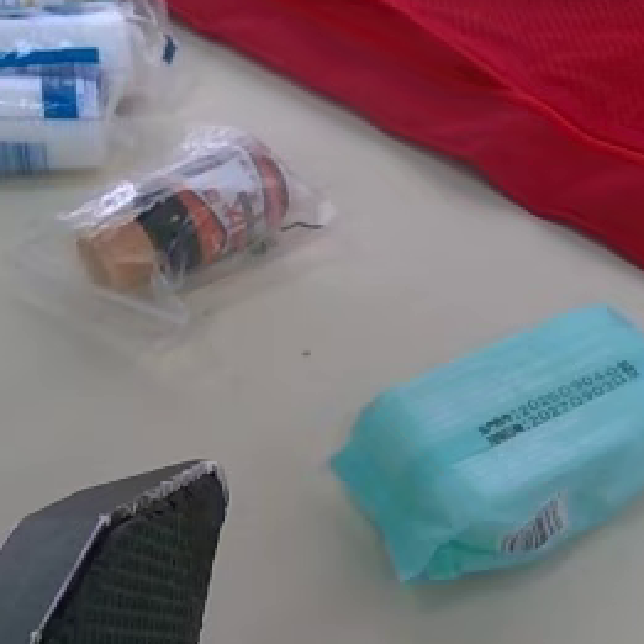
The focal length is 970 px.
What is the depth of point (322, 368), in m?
0.27
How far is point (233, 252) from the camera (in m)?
0.29
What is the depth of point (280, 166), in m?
0.31
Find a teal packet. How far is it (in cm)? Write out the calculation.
Location: (507, 452)
Opposite edges: (487, 350), (578, 533)
Span in pixels = sqrt((578 - 487)^2 + (533 - 350)^2) = 204 px
True span ≈ 5.0 cm
Distance = focal length * true span / span in pixels = 970 * 5.0 / 204 = 23.8 cm
